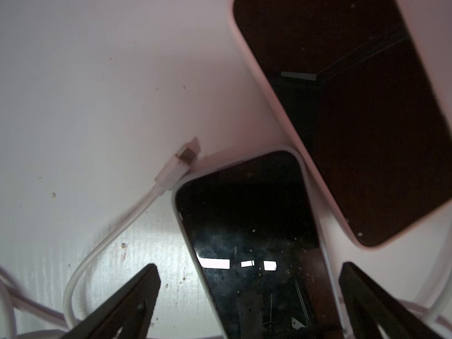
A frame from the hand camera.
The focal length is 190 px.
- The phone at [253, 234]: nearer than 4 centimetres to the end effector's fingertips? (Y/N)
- Y
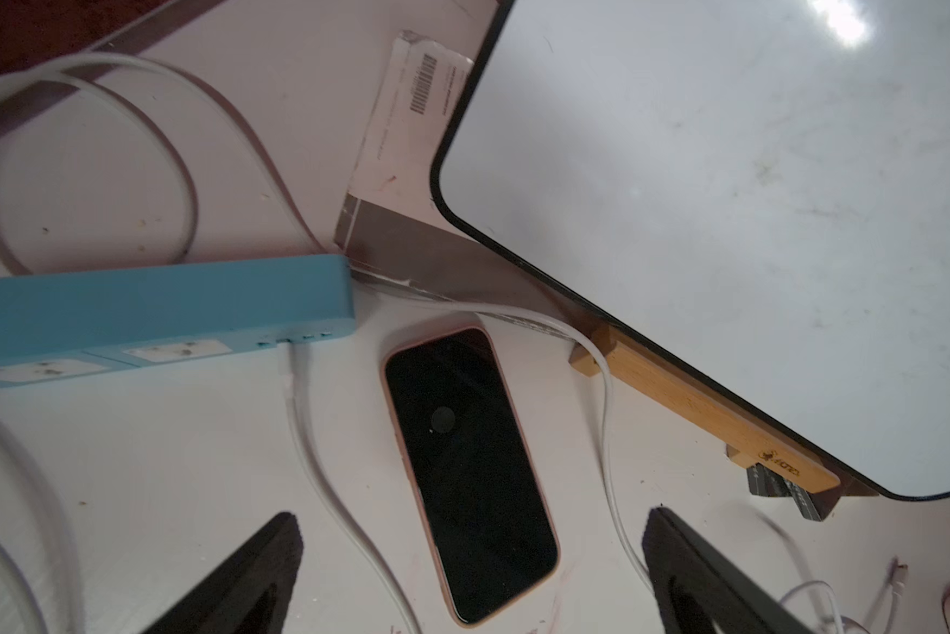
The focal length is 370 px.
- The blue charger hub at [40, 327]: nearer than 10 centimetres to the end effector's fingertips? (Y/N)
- N
